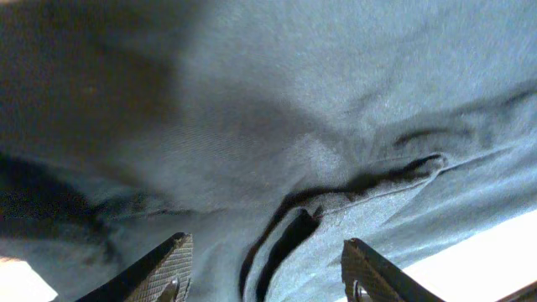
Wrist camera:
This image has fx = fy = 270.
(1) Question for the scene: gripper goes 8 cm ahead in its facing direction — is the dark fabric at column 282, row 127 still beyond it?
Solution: Nope
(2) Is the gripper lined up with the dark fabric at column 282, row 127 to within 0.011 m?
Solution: Nope
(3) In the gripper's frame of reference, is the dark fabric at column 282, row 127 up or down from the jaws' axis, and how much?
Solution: Up 2.7 cm
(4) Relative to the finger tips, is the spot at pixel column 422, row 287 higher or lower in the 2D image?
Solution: Lower
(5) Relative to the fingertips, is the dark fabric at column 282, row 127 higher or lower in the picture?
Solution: Higher
